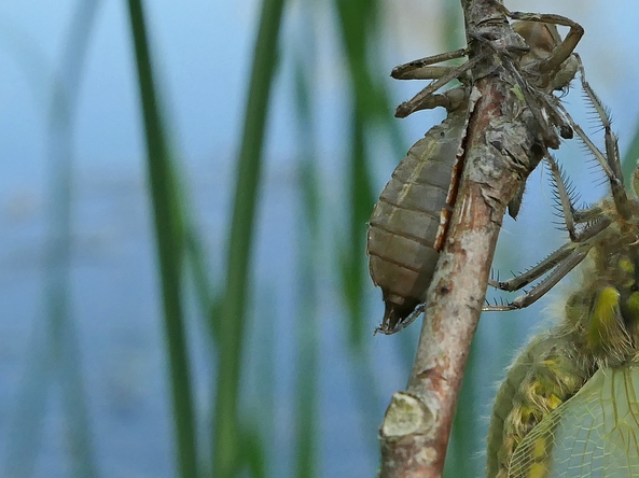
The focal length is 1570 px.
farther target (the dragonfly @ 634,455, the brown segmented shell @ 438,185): the dragonfly
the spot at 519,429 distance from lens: 0.116 m
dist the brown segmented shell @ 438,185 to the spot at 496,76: 0.008 m
